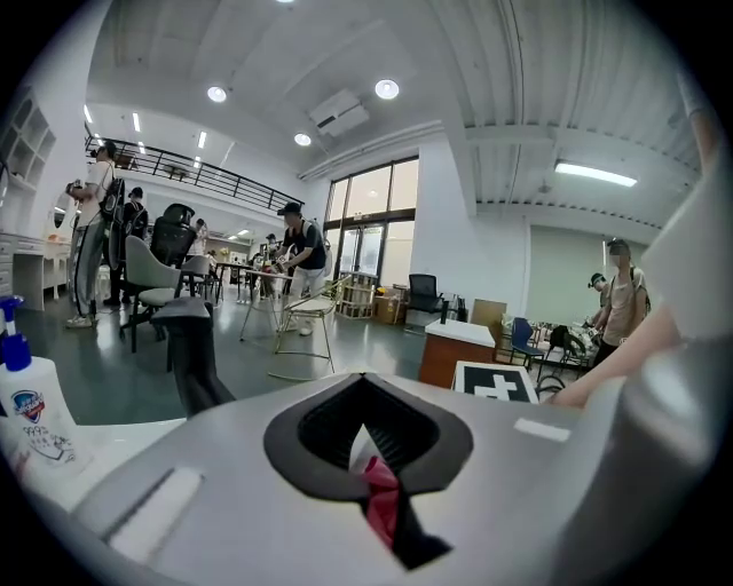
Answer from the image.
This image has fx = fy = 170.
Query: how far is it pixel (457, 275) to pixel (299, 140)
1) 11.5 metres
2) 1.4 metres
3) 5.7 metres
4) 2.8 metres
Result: 3) 5.7 metres
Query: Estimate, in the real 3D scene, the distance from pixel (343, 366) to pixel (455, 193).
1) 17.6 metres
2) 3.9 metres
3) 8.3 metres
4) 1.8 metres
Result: 2) 3.9 metres
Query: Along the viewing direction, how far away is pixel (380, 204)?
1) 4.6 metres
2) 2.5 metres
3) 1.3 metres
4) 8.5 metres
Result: 1) 4.6 metres
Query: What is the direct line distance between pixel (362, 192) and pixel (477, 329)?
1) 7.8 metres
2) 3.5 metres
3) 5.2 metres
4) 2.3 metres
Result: 3) 5.2 metres
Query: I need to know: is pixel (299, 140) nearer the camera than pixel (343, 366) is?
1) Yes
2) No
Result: 2) No
